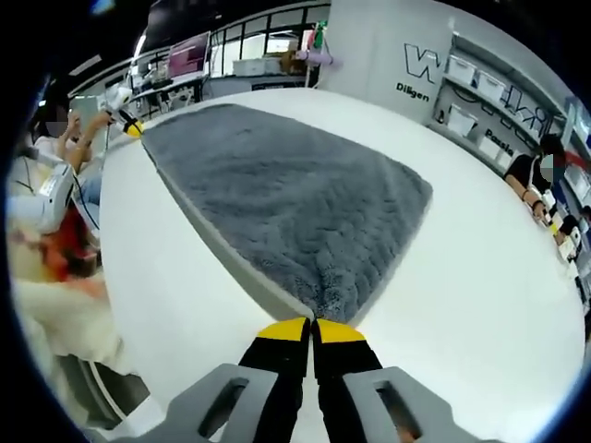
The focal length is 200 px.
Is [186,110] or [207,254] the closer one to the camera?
[207,254]

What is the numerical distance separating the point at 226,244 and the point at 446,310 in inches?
8.95

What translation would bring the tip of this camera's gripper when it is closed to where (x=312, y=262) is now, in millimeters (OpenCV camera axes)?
(-6, -28, 35)

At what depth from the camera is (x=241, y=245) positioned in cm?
17.2

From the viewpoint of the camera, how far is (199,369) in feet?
0.325

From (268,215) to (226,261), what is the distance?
0.065 meters

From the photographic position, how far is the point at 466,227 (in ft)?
0.792

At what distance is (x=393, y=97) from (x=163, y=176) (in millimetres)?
2755

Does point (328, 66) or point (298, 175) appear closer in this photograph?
point (298, 175)

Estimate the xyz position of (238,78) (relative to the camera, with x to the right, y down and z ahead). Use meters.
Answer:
(-0.843, -1.887, 1.790)

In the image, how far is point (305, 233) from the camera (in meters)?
0.186

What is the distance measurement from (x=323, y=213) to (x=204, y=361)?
0.178 m

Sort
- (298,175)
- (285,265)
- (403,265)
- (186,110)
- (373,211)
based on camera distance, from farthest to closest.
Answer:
(186,110) > (298,175) > (373,211) > (403,265) > (285,265)

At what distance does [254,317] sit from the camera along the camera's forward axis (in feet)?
0.448

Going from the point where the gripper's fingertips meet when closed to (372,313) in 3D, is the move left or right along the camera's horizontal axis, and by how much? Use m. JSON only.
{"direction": "right", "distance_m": 0.044}

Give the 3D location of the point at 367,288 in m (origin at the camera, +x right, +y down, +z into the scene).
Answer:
(0.051, 0.048, 0.151)

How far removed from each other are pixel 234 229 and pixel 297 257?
70 millimetres

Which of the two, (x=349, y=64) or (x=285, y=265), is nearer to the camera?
(x=285, y=265)

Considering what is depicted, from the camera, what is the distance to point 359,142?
392 millimetres

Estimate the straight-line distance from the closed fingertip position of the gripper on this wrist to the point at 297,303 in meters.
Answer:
0.022

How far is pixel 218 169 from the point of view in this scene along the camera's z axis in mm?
258

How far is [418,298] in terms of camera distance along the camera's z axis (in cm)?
15.7

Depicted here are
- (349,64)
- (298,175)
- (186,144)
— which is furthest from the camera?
(349,64)

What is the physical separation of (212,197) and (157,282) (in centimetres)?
12.2

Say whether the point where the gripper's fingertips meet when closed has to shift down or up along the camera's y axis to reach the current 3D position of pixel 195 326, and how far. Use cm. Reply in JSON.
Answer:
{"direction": "down", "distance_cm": 2.0}

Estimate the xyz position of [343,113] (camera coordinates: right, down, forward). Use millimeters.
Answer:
(127, -393, 570)

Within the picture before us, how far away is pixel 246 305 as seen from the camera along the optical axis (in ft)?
0.466
